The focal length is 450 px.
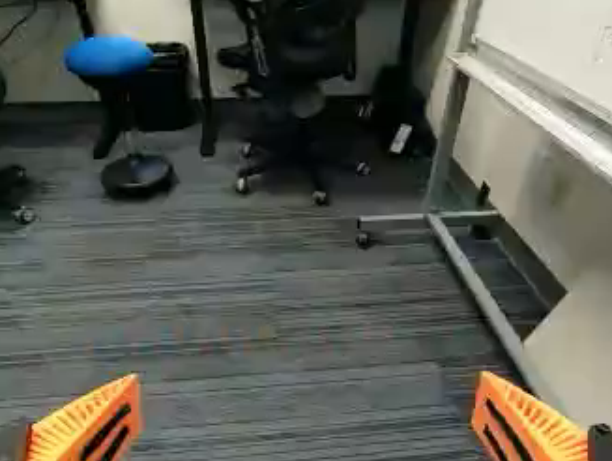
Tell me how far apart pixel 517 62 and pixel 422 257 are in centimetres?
73.2

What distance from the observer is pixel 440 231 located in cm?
162.9

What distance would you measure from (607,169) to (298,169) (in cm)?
157.6

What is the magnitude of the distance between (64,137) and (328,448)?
225.9 cm

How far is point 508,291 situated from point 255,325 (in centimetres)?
86.6

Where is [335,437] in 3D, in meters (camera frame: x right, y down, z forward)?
(0.073, 0.512, 1.052)

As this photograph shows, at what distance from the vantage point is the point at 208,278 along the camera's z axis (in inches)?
60.97

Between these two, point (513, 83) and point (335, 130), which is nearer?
point (513, 83)

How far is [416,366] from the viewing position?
124.1 cm

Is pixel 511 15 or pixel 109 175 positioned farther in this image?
pixel 109 175

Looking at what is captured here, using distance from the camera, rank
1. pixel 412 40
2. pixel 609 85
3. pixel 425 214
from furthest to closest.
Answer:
1. pixel 412 40
2. pixel 425 214
3. pixel 609 85

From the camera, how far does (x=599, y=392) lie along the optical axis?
0.997 metres

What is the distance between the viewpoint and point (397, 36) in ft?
8.712

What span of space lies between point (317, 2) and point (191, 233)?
0.939 m

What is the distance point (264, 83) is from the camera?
6.051 ft

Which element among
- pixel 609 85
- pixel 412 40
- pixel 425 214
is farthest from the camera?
pixel 412 40

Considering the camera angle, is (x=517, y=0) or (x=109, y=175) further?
(x=109, y=175)

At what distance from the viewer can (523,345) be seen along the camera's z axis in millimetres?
1245

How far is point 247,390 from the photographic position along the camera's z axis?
1162mm

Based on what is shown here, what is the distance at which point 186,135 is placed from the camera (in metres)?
2.561

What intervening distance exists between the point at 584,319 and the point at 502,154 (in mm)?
842

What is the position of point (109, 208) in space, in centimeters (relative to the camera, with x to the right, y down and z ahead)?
(-83.6, -8.7, 190.5)

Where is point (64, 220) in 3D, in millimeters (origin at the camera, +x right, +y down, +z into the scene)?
(-989, -38, 1824)
